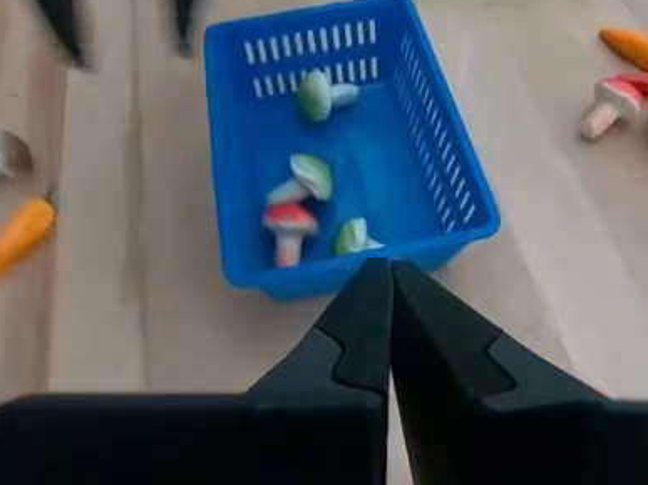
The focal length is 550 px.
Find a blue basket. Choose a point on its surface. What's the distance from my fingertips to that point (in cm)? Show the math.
Where the fingertips would meet: at (395, 281), depth ≈ 10.9 cm
Blue basket: at (390, 141), depth ≈ 31.1 cm
Ahead = object depth - fingertip depth = 31.1 - 10.9 = 20.2 cm
Right of the fingertips ≈ 1.7 cm
Down from the fingertips ≈ -4.5 cm
Total distance = sqrt(ahead^2 + right^2 + down^2) = sqrt(20.2^2 + 1.7^2 + (-4.5)^2) = 20.8 cm
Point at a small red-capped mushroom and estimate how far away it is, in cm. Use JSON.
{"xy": [617, 97], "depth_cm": 29.8}
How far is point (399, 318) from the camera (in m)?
0.084
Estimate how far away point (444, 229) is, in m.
0.272
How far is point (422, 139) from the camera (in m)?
0.290
